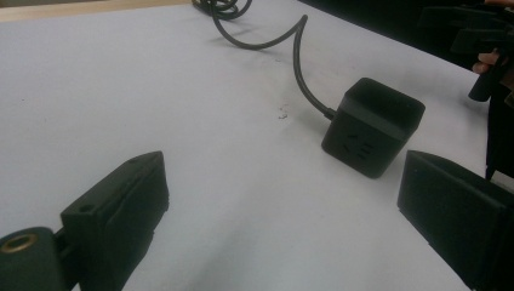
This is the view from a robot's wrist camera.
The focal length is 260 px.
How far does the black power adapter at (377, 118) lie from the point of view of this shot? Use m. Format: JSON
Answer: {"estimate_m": 0.200}
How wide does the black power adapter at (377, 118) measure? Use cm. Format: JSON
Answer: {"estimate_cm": 5.6}
